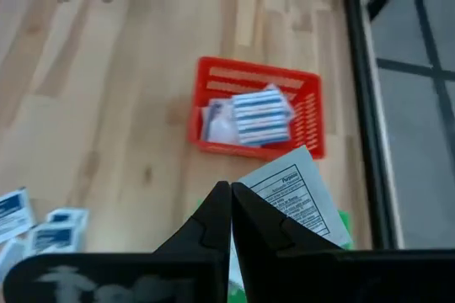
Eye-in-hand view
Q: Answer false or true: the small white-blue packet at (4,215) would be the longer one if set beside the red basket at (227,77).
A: False
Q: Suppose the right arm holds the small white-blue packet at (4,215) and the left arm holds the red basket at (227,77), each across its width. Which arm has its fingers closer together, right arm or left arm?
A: Right arm
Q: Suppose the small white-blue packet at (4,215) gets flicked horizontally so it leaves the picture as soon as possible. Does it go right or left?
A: Left
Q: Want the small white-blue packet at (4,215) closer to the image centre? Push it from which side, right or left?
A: Left
